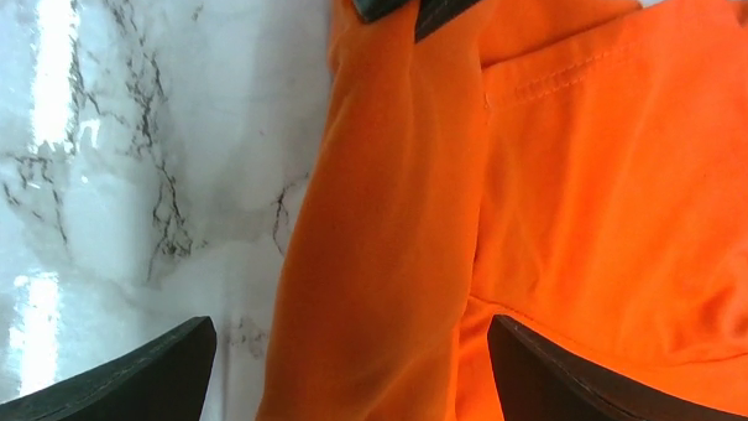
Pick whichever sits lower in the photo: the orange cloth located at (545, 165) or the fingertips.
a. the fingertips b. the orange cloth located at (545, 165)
a. the fingertips
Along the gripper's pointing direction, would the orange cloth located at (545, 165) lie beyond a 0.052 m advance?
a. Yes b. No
a. Yes
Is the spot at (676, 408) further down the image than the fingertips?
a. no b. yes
b. yes
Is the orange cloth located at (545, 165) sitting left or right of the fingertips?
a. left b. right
b. right
